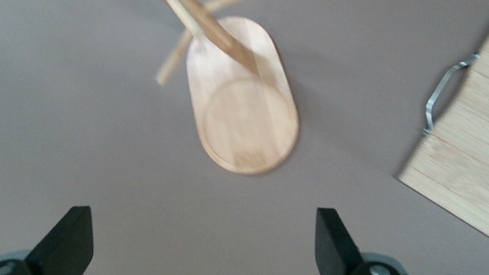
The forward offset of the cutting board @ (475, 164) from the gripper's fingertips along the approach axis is 25.9 cm.
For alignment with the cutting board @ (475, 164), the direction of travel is right.
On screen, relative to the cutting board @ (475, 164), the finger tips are lower.
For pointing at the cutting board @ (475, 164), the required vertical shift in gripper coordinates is down.
